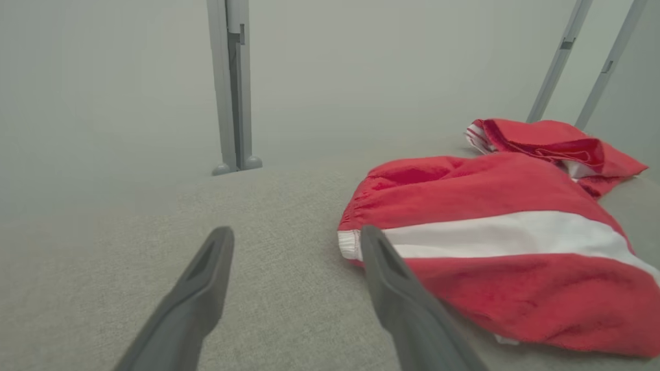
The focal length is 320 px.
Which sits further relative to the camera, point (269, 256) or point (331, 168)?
point (331, 168)

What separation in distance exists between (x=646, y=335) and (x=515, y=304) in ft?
0.289

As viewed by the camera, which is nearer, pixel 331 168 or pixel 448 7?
pixel 331 168

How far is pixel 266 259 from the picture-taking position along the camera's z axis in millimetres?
236

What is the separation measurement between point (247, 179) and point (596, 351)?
0.327m

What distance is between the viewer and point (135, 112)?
54.0 centimetres

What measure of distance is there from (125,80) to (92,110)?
0.246 ft

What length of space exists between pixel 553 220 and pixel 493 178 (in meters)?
0.044

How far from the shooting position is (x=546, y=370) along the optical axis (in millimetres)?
184

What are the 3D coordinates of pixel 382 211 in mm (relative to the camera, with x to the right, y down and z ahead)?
(35, 18, 220)

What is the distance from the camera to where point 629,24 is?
0.876 metres

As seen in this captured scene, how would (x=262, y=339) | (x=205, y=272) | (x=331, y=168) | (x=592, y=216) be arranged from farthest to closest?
(x=331, y=168), (x=592, y=216), (x=262, y=339), (x=205, y=272)

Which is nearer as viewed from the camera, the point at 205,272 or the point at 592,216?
the point at 205,272

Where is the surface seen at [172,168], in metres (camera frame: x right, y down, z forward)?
(-0.315, -0.034, 0.618)

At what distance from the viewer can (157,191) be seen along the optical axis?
32.3cm

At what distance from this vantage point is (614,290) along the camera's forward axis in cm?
19.0

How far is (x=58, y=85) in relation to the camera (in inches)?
18.31

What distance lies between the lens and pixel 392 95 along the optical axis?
2.685ft

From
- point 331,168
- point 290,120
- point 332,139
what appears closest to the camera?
point 331,168

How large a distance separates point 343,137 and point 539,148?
45.7cm

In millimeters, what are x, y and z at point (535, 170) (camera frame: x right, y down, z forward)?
(140, -10, 229)

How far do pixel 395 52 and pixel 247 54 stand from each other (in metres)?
0.345

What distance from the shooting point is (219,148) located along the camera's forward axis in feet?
2.142
